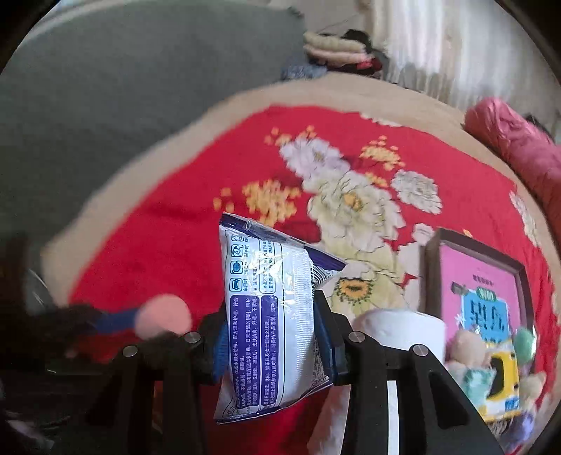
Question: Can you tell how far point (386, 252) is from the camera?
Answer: 24.4cm

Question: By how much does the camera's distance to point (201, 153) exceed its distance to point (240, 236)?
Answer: 30.6cm

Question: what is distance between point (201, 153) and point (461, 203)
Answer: 54.5cm

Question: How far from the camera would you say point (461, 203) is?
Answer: 30.7cm

